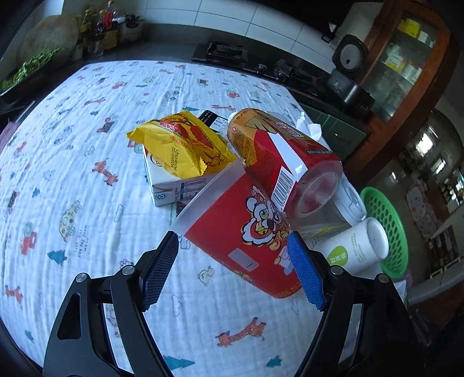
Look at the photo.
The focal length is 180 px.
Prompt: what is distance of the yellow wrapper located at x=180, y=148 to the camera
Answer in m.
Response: 0.138 m from the camera.

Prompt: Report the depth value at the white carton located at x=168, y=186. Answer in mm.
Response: Approximately 164 mm.

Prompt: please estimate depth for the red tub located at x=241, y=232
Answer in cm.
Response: The camera is 12.2 cm from the red tub located at x=241, y=232.

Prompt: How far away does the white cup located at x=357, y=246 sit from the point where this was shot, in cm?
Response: About 14.6 cm from the camera.

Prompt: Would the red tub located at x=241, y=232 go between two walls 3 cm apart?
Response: No.

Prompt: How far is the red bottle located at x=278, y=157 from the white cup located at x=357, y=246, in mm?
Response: I'd say 126 mm.

